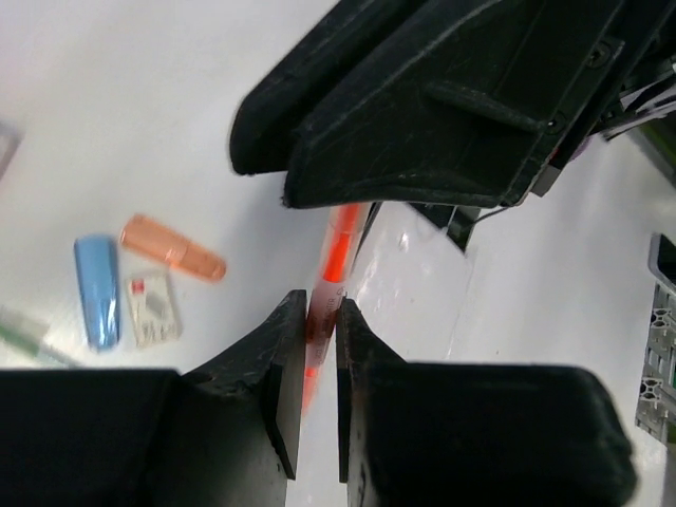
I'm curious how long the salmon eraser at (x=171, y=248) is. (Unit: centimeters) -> about 8.8cm
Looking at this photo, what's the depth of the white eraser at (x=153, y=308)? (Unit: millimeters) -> about 319mm
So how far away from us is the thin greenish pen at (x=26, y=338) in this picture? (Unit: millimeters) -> about 291mm
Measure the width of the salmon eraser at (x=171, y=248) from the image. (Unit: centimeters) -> about 3.0cm
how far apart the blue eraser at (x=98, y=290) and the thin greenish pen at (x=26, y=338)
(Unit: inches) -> about 2.2in
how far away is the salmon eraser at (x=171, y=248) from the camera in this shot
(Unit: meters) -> about 0.337m
